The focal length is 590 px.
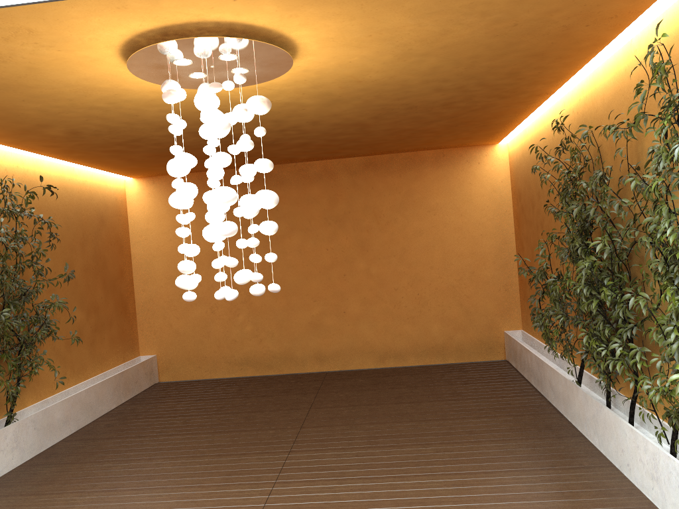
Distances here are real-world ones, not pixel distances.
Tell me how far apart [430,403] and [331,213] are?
10.5ft

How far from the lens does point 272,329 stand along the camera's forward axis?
846 cm

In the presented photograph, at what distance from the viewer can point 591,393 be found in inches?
208

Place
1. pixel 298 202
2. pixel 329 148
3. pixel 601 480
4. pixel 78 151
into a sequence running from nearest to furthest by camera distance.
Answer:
1. pixel 601 480
2. pixel 78 151
3. pixel 329 148
4. pixel 298 202

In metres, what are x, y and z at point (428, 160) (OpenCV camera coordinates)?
(1.25, -1.31, 8.23)

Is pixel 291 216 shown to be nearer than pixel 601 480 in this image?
No

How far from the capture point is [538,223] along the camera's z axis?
22.5 feet

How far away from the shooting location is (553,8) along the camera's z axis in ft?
10.9

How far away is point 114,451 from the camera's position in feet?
18.2

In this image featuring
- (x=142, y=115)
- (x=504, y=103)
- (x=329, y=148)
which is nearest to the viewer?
(x=142, y=115)

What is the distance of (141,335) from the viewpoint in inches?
339

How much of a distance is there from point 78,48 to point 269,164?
1.25 m

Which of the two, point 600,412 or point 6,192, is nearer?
point 600,412

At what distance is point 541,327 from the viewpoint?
17.6 feet

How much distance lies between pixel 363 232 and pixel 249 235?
1640 mm

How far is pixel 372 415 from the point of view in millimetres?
6008

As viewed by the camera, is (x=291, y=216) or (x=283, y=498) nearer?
(x=283, y=498)

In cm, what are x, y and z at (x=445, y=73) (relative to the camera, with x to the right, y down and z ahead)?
(81, -138, 448)

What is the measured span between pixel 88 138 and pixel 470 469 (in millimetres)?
4550

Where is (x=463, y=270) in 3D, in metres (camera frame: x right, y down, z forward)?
(1.73, 0.23, 8.22)

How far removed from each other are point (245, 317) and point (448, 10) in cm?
604

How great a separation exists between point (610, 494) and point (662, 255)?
1.69 m

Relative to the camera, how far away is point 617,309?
13.0 feet
